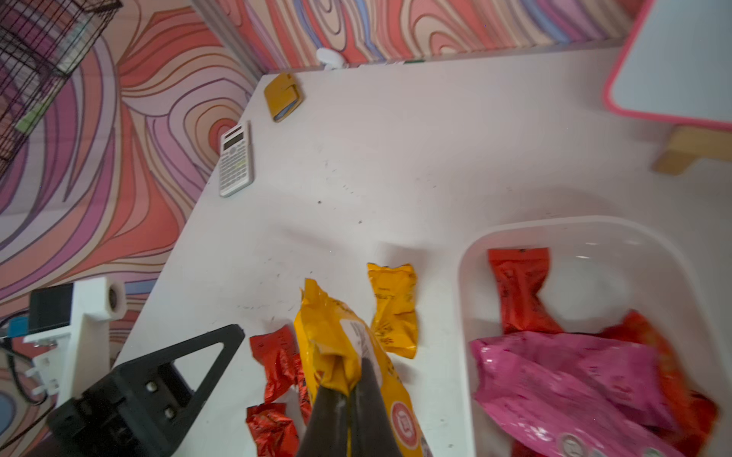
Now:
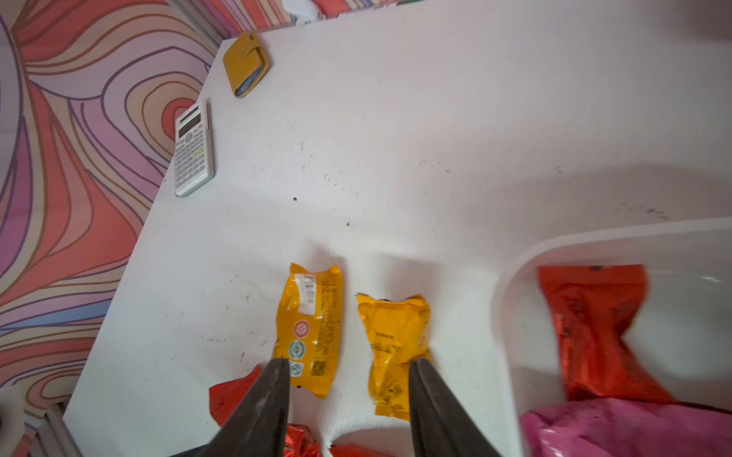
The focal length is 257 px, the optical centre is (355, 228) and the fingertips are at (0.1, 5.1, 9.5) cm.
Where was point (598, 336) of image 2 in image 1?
[520, 292]
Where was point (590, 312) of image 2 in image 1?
[517, 278]
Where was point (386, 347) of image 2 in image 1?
[384, 296]
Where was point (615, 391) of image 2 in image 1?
[529, 327]
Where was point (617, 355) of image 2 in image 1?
[531, 304]
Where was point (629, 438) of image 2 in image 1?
[534, 353]
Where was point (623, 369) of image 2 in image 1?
[534, 312]
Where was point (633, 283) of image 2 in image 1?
[541, 259]
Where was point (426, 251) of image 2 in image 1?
[417, 242]
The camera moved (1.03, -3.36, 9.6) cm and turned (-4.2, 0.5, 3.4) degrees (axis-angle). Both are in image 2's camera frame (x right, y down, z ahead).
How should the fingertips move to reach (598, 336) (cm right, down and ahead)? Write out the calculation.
Match in image 1: (520, 292)
Lens distortion: small
With the camera's turn undone = (520, 292) rotated by (4.2, -0.5, -3.4) degrees = (517, 262)
Parallax in x = 517 - 598 = -81 px
Pixels from centre = 517 - 355 = 162 px
Depth = (focal length * move right - pixels from centre * move ahead) / parallax = (257 * 1.03 - 162 * 9.6) / (-81) = (264.71 - 1555.2) / (-81) = -1290.49 / (-81) = 15.9 cm
Right of the camera ≈ 15.1 cm
Down from the camera ≈ 6.3 cm
From the fingertips = (right, down, depth) - fingertips = (15.1, 6.3, 15.9) - (0.1, 5.1, 9.5) = (15.0, 1.2, 6.4) cm
Is that point where the fingertips would close? no
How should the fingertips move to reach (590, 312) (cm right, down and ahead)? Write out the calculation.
Match in image 1: (517, 278)
Lens distortion: small
With the camera's turn undone = (517, 278) rotated by (4.2, -0.5, -3.4) degrees = (514, 249)
Parallax in x = 514 - 590 = -76 px
Pixels from centre = 514 - 355 = 159 px
Depth = (focal length * move right - pixels from centre * move ahead) / parallax = (257 * 1.03 - 159 * 9.6) / (-76) = (264.71 - 1526.4) / (-76) = -1261.69 / (-76) = 16.6 cm
Right of the camera ≈ 15.3 cm
Down from the camera ≈ 5.1 cm
From the fingertips = (right, down, depth) - fingertips = (15.3, 5.1, 16.6) - (0.1, 5.1, 9.5) = (15.2, 0.0, 7.1) cm
Is that point where the fingertips would close? no
